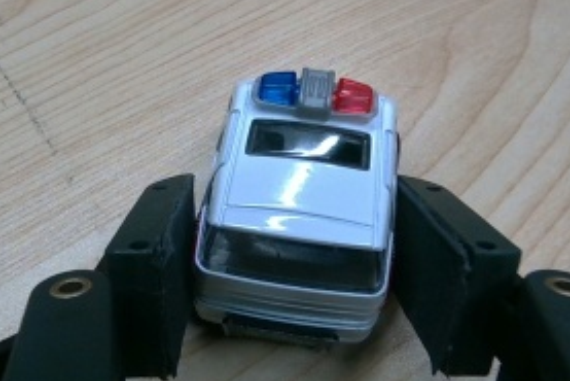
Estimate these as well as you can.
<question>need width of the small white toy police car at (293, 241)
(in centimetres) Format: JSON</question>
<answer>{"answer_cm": 4}</answer>
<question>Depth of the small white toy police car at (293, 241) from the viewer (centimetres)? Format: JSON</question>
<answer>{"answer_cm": 8}</answer>
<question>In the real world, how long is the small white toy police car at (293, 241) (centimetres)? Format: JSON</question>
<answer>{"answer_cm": 6}</answer>
